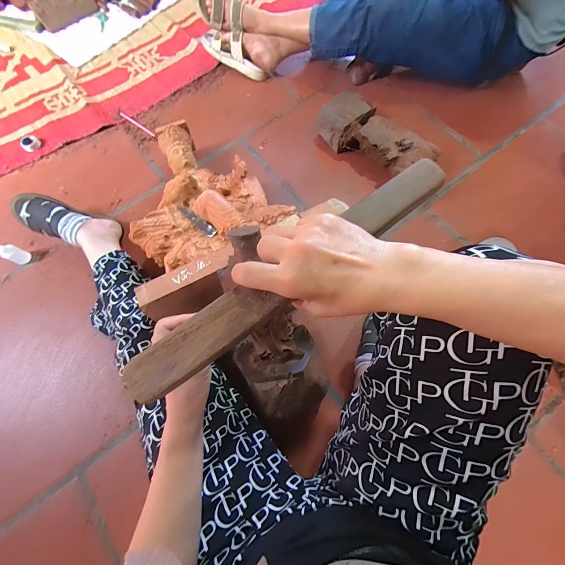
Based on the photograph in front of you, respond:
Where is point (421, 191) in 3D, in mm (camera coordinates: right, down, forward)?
(122, -79, 244)

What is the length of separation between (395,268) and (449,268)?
0.116ft

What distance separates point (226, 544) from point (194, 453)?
5.18 inches

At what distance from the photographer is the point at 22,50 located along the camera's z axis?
1.002 m

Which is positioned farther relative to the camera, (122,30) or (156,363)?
(122,30)

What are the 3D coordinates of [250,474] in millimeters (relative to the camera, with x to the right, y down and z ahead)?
(-46, 282, 408)

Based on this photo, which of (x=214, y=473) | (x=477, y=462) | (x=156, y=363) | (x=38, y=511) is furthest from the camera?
(x=38, y=511)

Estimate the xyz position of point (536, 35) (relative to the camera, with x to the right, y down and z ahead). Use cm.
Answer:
(64.0, -62.3, 70.2)

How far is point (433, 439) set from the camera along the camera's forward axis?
0.273m

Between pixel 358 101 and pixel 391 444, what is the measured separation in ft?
2.659

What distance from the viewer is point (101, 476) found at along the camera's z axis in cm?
58.0

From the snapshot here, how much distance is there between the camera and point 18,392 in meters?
0.639

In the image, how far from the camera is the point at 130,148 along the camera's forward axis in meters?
0.857

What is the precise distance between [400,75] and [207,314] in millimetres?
1122

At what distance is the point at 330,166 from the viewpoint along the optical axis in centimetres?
82.7

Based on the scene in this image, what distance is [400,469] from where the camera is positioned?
0.304m

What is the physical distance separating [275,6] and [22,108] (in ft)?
3.104

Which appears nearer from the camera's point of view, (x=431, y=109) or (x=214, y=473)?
(x=214, y=473)

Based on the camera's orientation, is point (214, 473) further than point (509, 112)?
No

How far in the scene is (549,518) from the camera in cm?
53.9

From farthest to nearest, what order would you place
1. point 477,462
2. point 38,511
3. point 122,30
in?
point 122,30 > point 38,511 > point 477,462

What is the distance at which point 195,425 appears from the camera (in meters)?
0.324

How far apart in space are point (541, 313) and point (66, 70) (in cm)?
140.7
